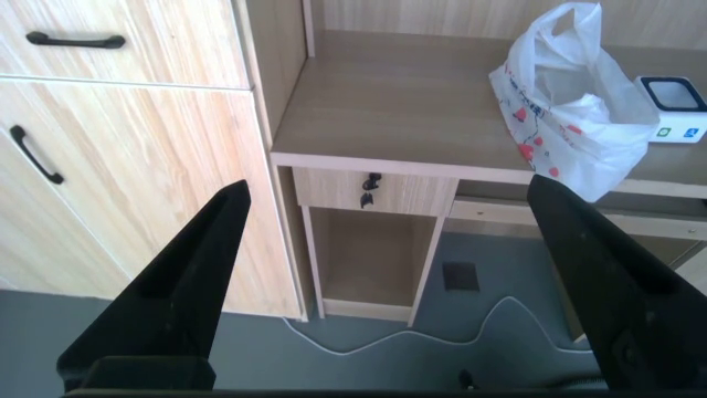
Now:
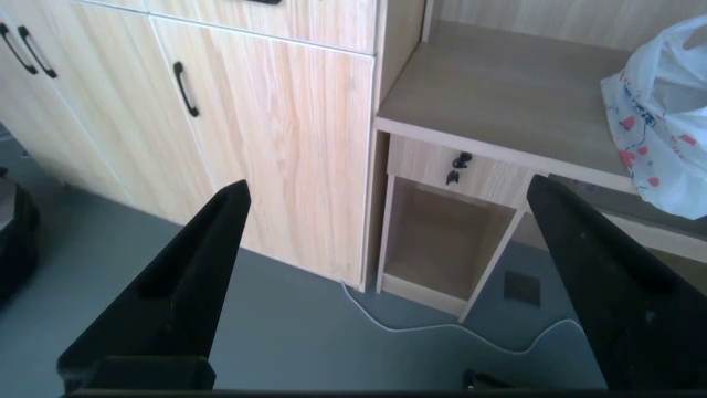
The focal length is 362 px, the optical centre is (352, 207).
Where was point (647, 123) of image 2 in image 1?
[537, 114]
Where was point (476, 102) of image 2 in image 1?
[375, 115]
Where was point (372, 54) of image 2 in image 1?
[249, 88]
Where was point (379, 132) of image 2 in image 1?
[279, 167]
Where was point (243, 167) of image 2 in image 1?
[137, 226]
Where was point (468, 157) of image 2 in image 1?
[378, 177]
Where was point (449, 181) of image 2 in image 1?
[363, 204]
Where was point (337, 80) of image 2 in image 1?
[217, 120]
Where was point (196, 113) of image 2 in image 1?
[59, 179]
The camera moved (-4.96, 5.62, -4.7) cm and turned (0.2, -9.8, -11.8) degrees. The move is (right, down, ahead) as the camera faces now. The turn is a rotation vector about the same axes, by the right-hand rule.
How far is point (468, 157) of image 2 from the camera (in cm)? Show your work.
Match in image 1: (378, 177)
Lens distortion: small
Without the rotation = (378, 177) rotated by (-0.2, 9.8, 11.8) degrees = (447, 190)
Parallax in y = 190 − 157 = 33 px
Pixels from centre = 190 − 207 = -17 px
Depth = (focal length × move down − pixels from centre × move ahead) ÷ parallax = (362 × 5.62 − (-17) × (-4.7)) ÷ 33 = (2034.44 − 79.9) ÷ 33 = 1954.54 ÷ 33 = 59.2 cm
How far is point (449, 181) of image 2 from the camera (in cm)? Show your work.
Match in image 1: (363, 204)
Lens distortion: small
Without the rotation = (363, 204) rotated by (-0.2, 9.8, 11.8) degrees = (426, 214)
Parallax in y = 214 − 181 = 33 px
Pixels from centre = 214 − 207 = 7 px
Depth = (focal length × move down − pixels from centre × move ahead) ÷ parallax = (362 × 5.62 − 7 × (-4.7)) ÷ 33 = (2034.44 − (-32.9)) ÷ 33 = 2067.34 ÷ 33 = 62.6 cm
